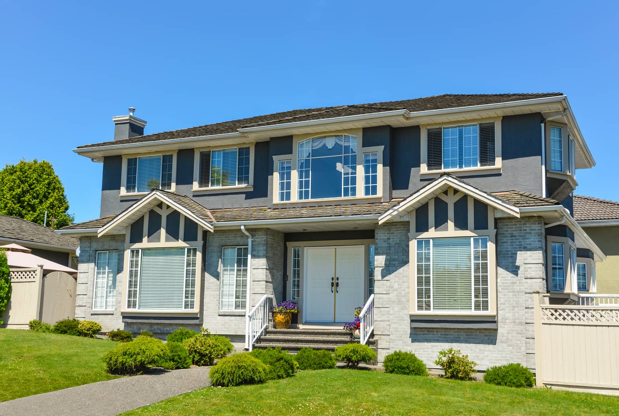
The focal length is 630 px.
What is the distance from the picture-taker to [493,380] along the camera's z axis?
1377 cm

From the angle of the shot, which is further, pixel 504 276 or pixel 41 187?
pixel 41 187

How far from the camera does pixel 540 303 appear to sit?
14352mm

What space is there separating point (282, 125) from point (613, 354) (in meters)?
10.7

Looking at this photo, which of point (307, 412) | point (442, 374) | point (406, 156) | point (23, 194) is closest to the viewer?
point (307, 412)

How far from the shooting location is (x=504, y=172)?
1692cm

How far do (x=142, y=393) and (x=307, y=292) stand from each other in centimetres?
819

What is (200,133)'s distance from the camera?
833 inches

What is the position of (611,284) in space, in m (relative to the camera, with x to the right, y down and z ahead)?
(11.85, 3.00, 24.59)

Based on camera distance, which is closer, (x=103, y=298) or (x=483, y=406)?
(x=483, y=406)

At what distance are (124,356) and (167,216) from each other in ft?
21.8

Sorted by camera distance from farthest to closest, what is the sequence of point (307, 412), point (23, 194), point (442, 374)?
point (23, 194)
point (442, 374)
point (307, 412)

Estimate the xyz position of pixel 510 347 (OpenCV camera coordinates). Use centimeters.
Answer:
(480, 333, 1502)

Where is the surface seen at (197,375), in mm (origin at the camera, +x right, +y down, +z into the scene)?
(-2454, 3678, 13742)

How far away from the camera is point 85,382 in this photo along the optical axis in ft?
41.7

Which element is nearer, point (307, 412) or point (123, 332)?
point (307, 412)

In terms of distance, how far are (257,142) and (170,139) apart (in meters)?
3.07

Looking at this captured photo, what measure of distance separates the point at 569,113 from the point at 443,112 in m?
3.36

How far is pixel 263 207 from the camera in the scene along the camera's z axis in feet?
64.1

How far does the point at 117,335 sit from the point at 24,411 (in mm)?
8489

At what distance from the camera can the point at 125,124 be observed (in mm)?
23688

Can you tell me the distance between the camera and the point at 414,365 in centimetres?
1468

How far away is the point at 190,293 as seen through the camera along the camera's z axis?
749 inches
